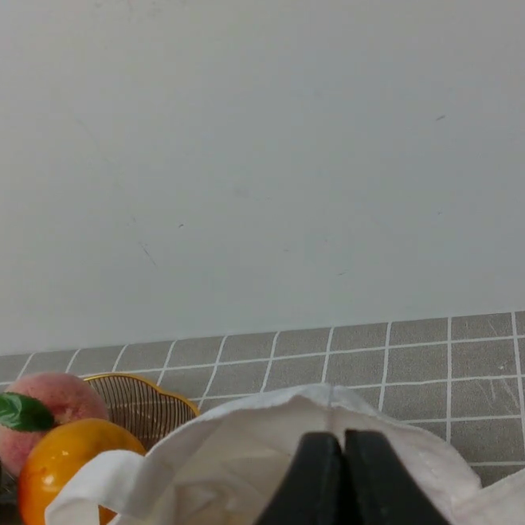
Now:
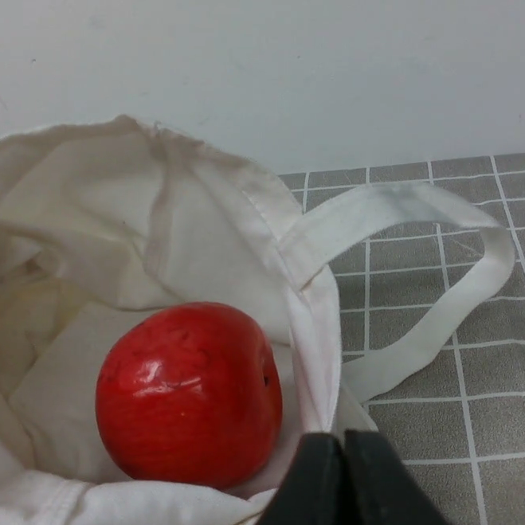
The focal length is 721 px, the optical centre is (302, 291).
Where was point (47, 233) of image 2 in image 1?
[219, 480]
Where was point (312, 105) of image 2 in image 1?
[454, 257]
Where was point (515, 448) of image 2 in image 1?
out of view
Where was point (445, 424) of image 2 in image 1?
out of view
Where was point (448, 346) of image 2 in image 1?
out of view
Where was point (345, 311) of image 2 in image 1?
hidden
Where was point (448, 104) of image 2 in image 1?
out of view
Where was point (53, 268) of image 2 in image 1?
[223, 502]
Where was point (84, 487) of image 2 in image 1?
out of view
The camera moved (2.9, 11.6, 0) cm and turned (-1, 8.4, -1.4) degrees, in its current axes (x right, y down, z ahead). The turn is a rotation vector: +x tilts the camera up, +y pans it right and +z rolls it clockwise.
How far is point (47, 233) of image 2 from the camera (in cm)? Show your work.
In image 1: (219, 480)
Lens distortion: small
With the camera's turn undone = (219, 480) rotated by (1, -8.4, 1.4) degrees = (105, 468)
Disparity in y = 468 − 233 = 235 px
Pixels from centre = 468 − 291 = 177 px
Depth = (focal length × move down − pixels from centre × move ahead) ÷ disparity = (721 × 11.6 − 177 × 0) ÷ 235 = (8363.6 − 0) ÷ 235 = 8363.6 ÷ 235 = 35.6 cm
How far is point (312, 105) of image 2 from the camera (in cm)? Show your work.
In image 1: (454, 257)
Lens distortion: small
With the camera's turn undone = (454, 257) rotated by (1, -8.4, 1.4) degrees = (347, 248)
Disparity in y = 248 − 105 = 143 px
Pixels from centre = 248 − 291 = -43 px
Depth = (focal length × move down − pixels from centre × move ahead) ÷ disparity = (721 × 11.6 − (-43) × 0) ÷ 143 = (8363.6 − 0) ÷ 143 = 8363.6 ÷ 143 = 58.5 cm
